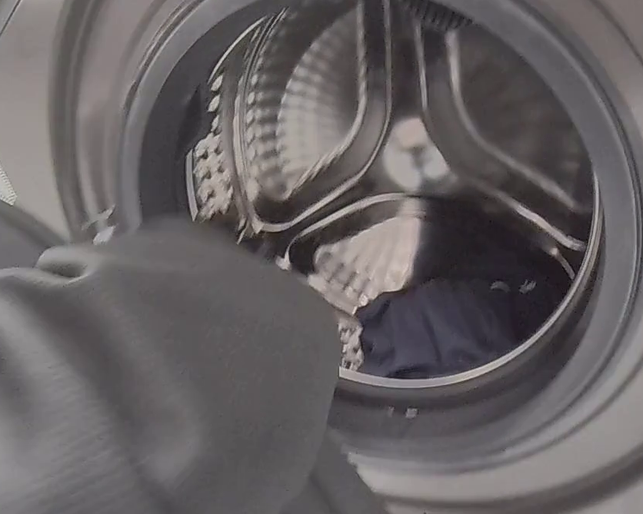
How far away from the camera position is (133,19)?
0.676 ft

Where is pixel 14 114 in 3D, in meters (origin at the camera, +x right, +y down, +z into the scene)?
(-0.248, -0.133, 0.268)

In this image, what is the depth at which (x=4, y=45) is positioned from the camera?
9.32 inches

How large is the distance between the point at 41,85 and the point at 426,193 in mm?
405

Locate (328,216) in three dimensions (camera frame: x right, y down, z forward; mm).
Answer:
(11, -55, 552)

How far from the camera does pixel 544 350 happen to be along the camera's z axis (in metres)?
0.255

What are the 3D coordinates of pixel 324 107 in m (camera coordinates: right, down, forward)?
(0.008, -0.188, 0.499)

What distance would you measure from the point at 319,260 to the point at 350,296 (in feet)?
0.231

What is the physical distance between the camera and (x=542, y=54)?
0.484ft

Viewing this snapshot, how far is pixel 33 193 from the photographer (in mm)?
309

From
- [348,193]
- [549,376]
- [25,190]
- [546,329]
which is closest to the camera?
[549,376]

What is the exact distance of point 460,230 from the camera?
487 mm

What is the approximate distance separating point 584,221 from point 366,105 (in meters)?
0.274

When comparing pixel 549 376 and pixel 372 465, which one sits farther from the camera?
pixel 372 465

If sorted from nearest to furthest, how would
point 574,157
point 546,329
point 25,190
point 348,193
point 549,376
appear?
point 549,376 → point 546,329 → point 25,190 → point 574,157 → point 348,193

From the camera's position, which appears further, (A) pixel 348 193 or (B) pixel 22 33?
(A) pixel 348 193

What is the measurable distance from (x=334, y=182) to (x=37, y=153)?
34.8cm

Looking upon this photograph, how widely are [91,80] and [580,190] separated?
471 mm

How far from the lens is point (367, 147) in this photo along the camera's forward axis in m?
0.478

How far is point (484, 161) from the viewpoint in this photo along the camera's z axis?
17.20 inches

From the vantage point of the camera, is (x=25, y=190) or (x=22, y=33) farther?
(x=25, y=190)

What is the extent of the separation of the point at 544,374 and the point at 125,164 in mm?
300

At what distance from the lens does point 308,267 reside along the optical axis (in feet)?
1.977
